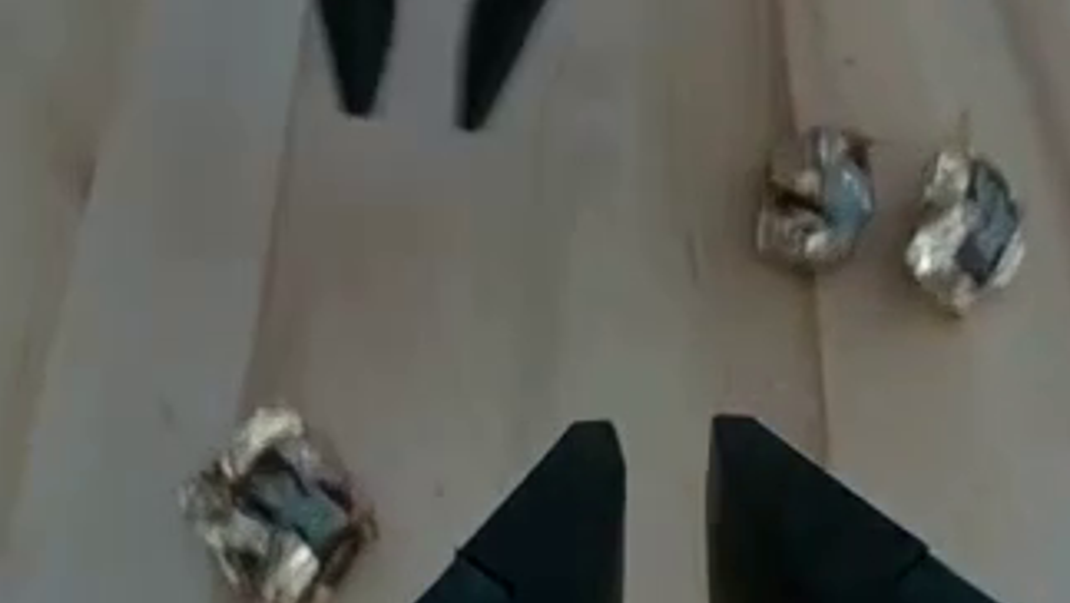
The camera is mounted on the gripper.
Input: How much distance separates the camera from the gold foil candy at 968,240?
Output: From the viewpoint of this photo, the gold foil candy at 968,240 is 26.3 cm away.
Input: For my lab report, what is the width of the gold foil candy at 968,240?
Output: For the gold foil candy at 968,240, the width is 2.7 cm.
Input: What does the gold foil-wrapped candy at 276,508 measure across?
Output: The breadth of the gold foil-wrapped candy at 276,508 is about 3.2 cm.
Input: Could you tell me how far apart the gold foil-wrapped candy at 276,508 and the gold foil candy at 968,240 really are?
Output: The straight-line distance between the gold foil-wrapped candy at 276,508 and the gold foil candy at 968,240 is 17.4 cm.
